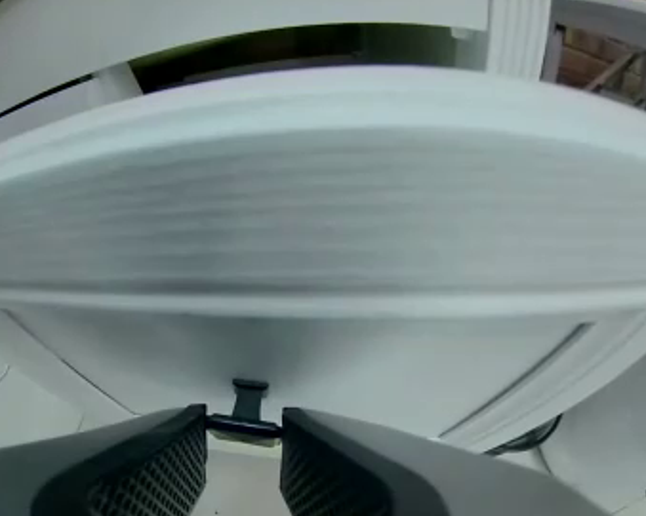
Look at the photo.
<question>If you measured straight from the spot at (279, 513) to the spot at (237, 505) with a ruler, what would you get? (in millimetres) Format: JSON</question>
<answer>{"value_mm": 81}</answer>
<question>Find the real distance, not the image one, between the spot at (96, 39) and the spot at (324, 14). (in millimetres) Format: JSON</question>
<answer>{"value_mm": 165}</answer>
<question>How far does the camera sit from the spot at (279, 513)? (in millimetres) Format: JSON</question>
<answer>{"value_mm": 423}</answer>
